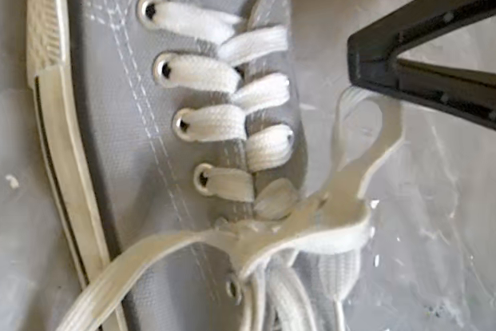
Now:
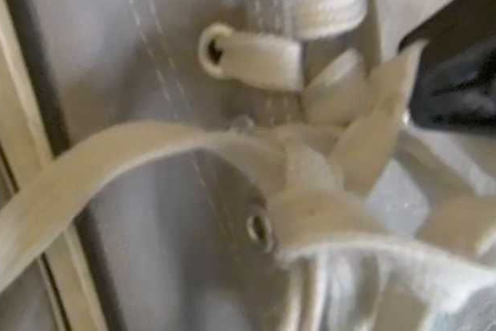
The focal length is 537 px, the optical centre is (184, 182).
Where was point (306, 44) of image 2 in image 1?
[254, 174]
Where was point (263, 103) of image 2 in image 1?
[231, 208]
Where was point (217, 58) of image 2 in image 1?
[205, 183]
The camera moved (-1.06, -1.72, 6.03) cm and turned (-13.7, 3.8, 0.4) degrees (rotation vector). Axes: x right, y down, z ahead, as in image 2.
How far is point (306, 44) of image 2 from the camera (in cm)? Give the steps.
In image 1: (254, 174)
Lens distortion: small, but non-square pixels can throw off triangulation
Depth ≈ 9.1 cm
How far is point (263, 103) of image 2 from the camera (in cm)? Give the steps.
In image 1: (231, 208)
Lens distortion: small, but non-square pixels can throw off triangulation
Depth ≈ 9.4 cm
